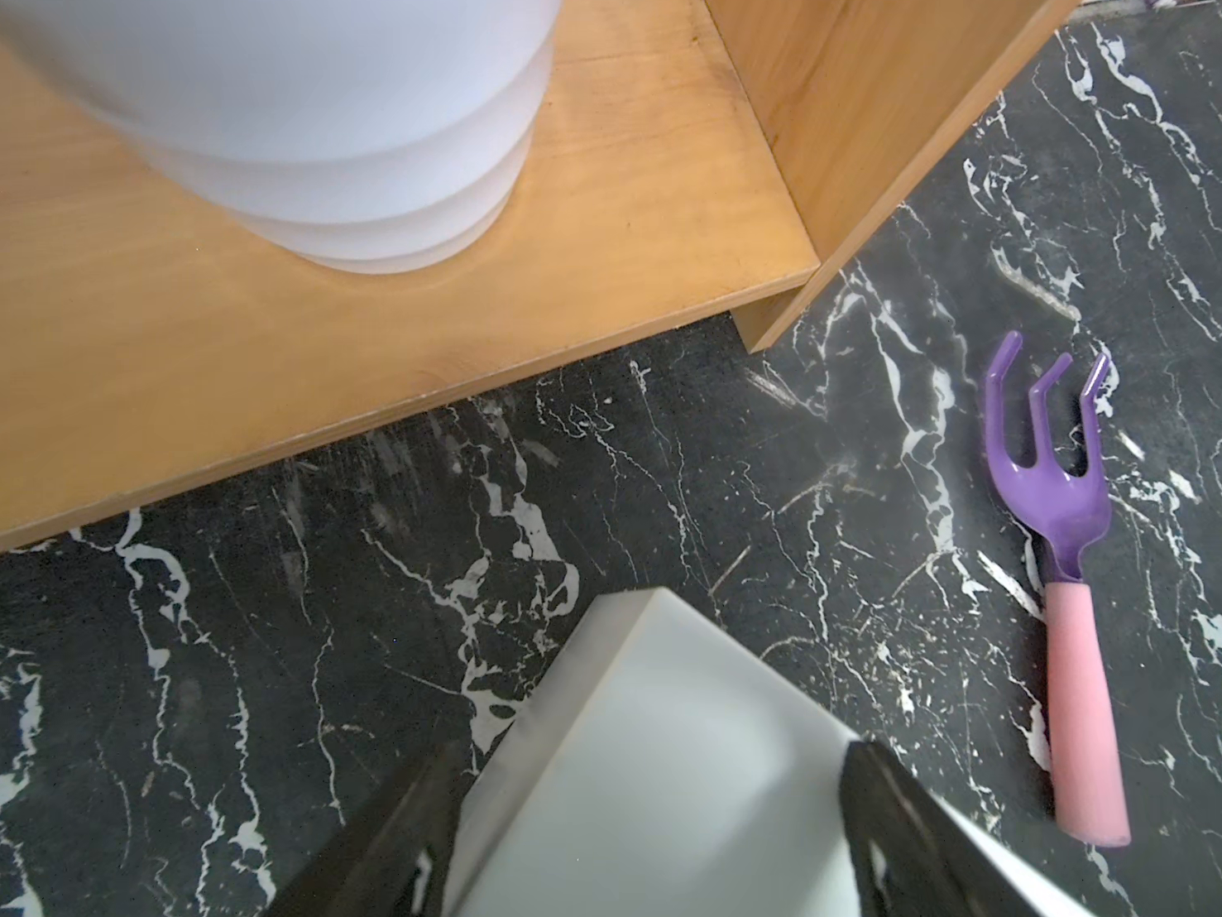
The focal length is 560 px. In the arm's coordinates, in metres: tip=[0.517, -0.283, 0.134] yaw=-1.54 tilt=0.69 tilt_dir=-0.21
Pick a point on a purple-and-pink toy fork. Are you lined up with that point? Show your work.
Purple-and-pink toy fork: at (1061, 503)
Where the gripper would land, going straight down: (655, 774)
Gap right in the image ≈ 0.222 m
Gap up in the image ≈ 0.064 m
Image right, in the arm's axes = (cos(yaw), sin(yaw)) = (cos(-1.54), sin(-1.54)) = (0.031, -1.000)
Image up, in the arm's axes = (-sin(yaw), cos(yaw)) = (1.000, 0.031)
Move = gap right × image right + gap up × image up = 0.222 × (0.031, -1.000) + 0.064 × (1.000, 0.031) = (0.071, -0.220) m
Goal = tip + move = (0.517, -0.283) + (0.071, -0.220) = (0.588, -0.503) m
Length of the move = √(0.071² + (-0.220)²) = 0.231 m
Lined up (within 0.02 m)? 0.231 ≥ 0.02, so no
